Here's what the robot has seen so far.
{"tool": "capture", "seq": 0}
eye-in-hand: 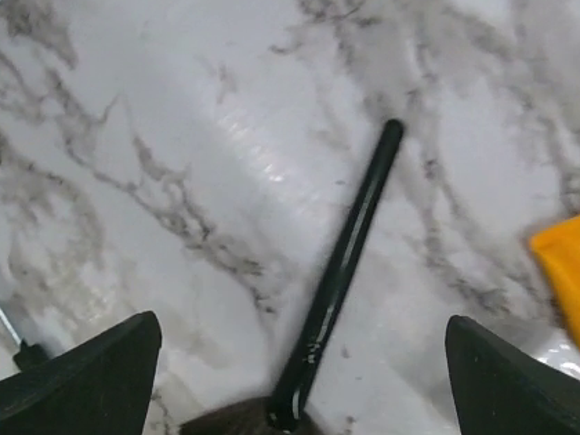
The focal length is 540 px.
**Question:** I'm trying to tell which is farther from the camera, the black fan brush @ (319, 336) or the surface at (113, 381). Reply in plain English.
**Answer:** Seen from the camera, of the black fan brush @ (319, 336) and the surface at (113, 381) the further one is the black fan brush @ (319, 336).

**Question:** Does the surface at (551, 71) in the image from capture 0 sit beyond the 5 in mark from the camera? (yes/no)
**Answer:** yes

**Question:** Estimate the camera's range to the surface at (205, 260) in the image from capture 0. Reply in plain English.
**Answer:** The camera is separated from the surface at (205, 260) in the image from capture 0 by 9.9 in.

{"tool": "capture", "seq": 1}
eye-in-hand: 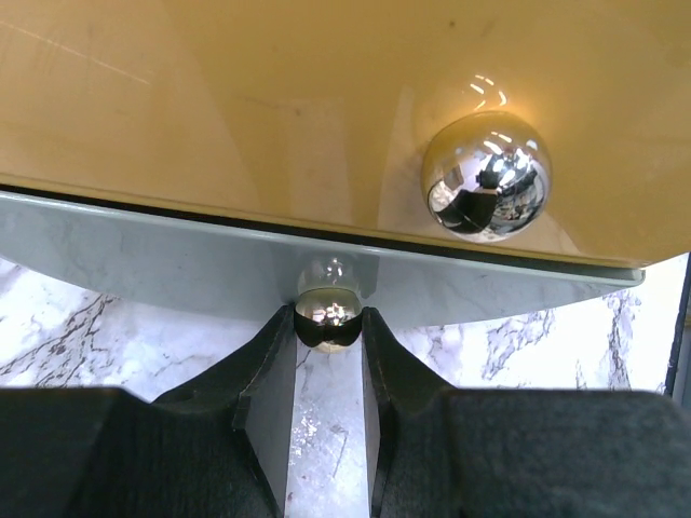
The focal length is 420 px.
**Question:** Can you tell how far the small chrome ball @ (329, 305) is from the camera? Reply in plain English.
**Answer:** Measured from the camera, the small chrome ball @ (329, 305) is 5.1 in away.

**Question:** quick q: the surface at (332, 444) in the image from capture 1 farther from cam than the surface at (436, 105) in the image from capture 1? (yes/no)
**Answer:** yes

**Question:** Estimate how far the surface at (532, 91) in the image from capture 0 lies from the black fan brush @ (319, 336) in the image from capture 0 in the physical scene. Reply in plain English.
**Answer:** The distance separating the black fan brush @ (319, 336) in the image from capture 0 and the surface at (532, 91) in the image from capture 0 is roughly 6.2 in.

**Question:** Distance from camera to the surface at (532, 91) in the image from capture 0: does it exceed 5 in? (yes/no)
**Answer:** yes

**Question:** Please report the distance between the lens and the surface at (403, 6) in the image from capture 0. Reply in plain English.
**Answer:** Seen from the camera, the surface at (403, 6) in the image from capture 0 lies at a depth of 10.2 in.

